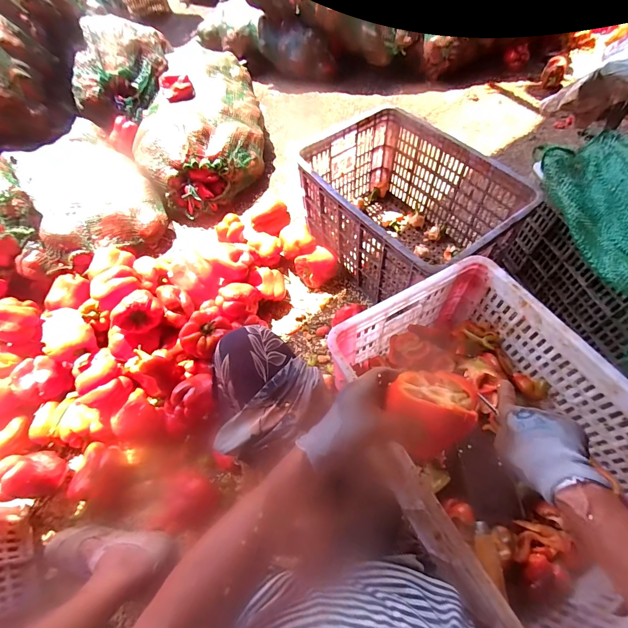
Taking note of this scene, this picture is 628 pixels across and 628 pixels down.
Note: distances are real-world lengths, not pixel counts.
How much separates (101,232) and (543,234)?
1.212 m

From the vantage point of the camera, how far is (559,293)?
2.685 feet

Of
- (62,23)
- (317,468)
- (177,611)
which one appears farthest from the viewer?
(62,23)

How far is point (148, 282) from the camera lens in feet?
2.867

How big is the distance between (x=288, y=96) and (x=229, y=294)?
1302 mm

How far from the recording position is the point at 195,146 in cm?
108.2

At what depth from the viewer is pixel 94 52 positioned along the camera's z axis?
119.7 centimetres

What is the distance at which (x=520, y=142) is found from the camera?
4.207ft

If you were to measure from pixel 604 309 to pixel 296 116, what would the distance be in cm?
138.3

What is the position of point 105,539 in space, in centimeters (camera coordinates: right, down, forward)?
(-41.6, 44.9, 66.4)

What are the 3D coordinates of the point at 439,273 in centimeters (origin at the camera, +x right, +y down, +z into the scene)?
(23.6, -7.6, 62.6)

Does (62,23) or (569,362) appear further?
(62,23)

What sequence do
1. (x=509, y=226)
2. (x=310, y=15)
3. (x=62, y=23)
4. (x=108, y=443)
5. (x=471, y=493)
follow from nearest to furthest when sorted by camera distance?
(x=471, y=493), (x=509, y=226), (x=108, y=443), (x=62, y=23), (x=310, y=15)

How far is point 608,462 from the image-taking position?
1.910 feet

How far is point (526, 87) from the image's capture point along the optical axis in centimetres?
151.4

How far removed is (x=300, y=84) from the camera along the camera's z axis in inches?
65.13

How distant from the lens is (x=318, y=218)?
0.965 meters

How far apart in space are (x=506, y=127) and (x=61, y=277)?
165.8cm

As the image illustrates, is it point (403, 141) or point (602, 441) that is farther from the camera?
point (403, 141)

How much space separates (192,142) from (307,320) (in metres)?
0.696

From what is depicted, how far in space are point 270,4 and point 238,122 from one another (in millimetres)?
730

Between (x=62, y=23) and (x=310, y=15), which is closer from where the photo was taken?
(x=62, y=23)

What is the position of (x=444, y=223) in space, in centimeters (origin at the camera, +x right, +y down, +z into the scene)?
(39.9, -27.9, 102.2)
